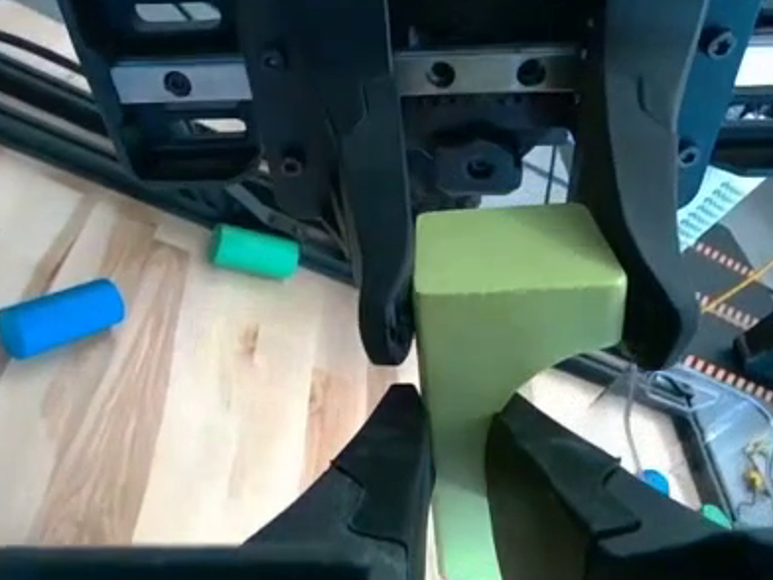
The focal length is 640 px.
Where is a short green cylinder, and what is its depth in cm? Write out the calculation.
Pixel: (257, 249)
Edges: (212, 243), (299, 263)
Size in the image = sqrt((299 - 212)^2 + (263 - 243)^2) = 89 px
Real size: about 6.5 cm
Distance = focal length * real size / size in the image = 640 * 6.5 / 89 = 46.7 cm
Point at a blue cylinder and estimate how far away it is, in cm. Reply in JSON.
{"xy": [62, 316], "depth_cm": 35.5}
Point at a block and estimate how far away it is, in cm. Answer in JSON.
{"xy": [513, 348], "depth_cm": 9.1}
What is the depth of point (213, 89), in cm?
14.9
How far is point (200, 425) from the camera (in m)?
0.39
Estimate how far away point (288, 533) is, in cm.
6.0
